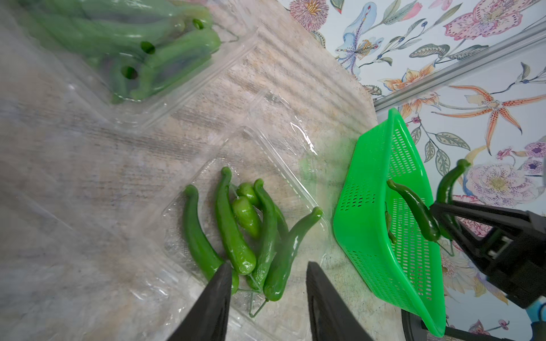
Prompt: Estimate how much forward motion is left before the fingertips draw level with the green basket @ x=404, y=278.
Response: 9 cm forward.

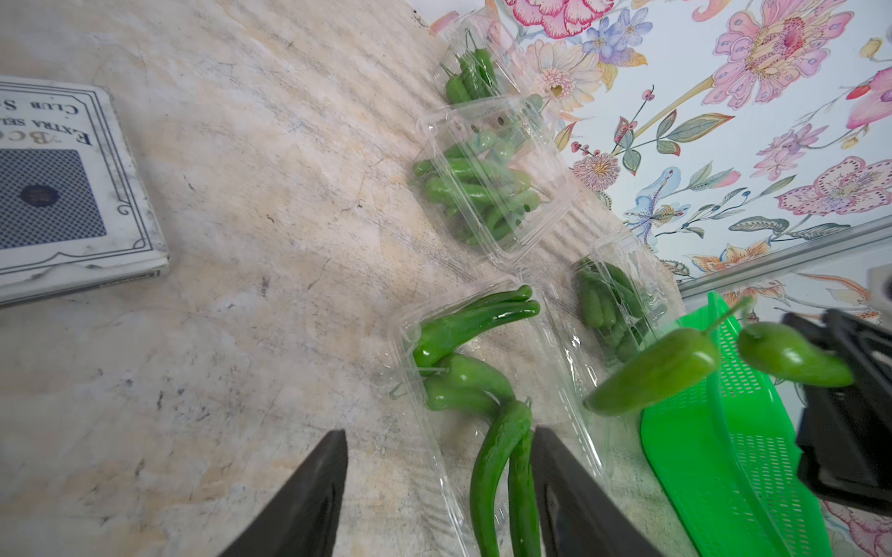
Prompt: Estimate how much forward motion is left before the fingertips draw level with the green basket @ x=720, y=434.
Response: 14 cm forward.

